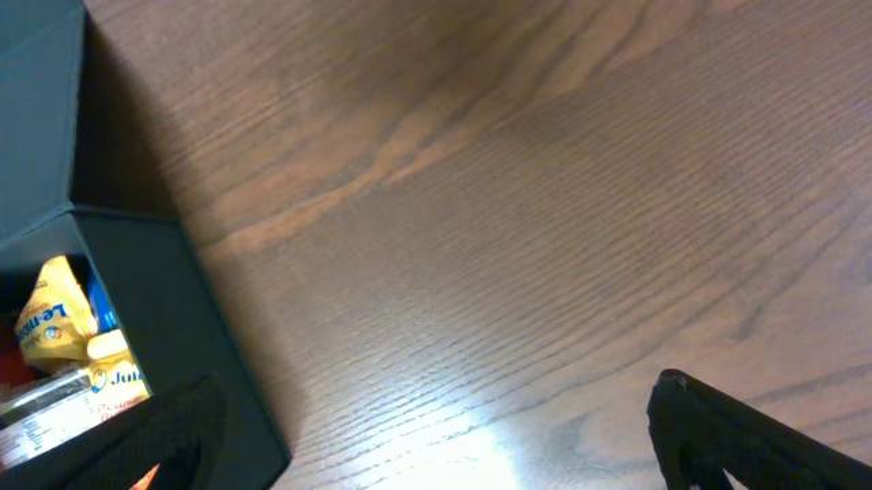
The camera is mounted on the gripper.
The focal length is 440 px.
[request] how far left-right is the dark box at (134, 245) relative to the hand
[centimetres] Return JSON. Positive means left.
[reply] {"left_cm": 17.0}
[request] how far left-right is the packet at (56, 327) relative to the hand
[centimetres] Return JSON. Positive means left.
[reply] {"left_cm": 21.9}
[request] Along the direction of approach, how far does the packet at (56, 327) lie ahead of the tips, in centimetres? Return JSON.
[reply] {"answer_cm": 13.8}
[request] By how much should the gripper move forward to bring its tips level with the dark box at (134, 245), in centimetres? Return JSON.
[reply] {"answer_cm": 15.3}
